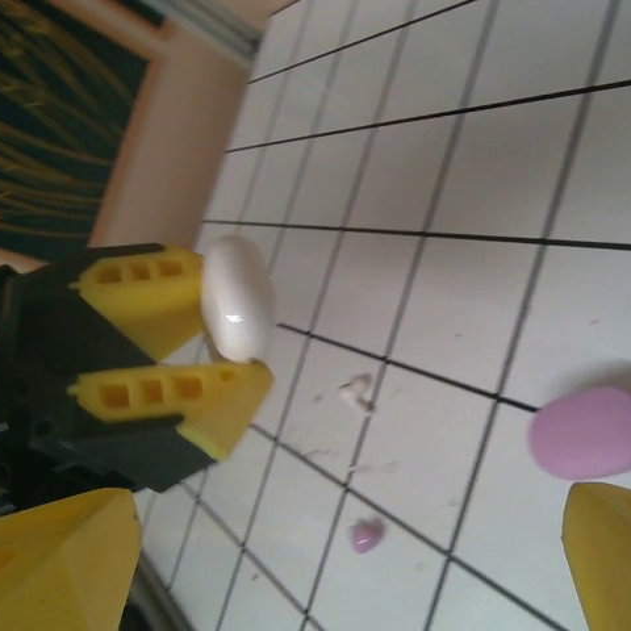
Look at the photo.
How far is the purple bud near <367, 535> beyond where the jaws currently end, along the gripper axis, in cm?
Approx. 19 centimetres.

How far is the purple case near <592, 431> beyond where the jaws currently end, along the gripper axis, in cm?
Approx. 13 centimetres.

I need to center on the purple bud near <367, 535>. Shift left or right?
Confirmed: right.

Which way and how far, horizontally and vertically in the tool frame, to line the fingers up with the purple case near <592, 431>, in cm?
It's 12 centimetres right and 9 centimetres down.

